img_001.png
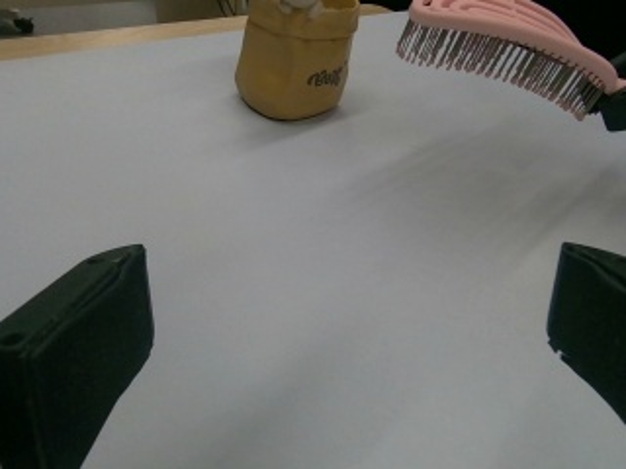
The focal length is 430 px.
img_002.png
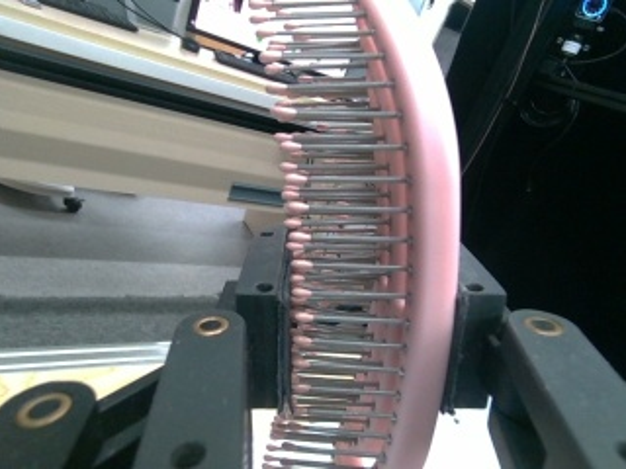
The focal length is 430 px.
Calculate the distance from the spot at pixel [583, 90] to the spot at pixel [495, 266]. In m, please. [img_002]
~0.576 metres.
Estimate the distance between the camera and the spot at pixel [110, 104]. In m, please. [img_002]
~1.092 metres.
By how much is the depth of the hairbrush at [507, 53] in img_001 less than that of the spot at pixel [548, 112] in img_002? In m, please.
0.998 metres.
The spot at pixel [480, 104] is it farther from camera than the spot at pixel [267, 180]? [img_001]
Yes.
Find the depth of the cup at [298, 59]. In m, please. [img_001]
~0.281 metres.
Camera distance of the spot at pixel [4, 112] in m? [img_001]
~0.265 metres.
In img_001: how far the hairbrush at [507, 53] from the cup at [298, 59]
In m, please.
~0.127 metres.
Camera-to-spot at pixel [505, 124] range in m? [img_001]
~0.373 metres.
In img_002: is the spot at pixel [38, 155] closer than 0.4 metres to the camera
No.
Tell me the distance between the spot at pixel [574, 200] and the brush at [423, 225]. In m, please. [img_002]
~1.334 metres.
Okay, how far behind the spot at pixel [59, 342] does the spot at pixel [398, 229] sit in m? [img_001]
~0.182 metres.
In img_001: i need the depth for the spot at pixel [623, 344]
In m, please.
~0.074 metres.
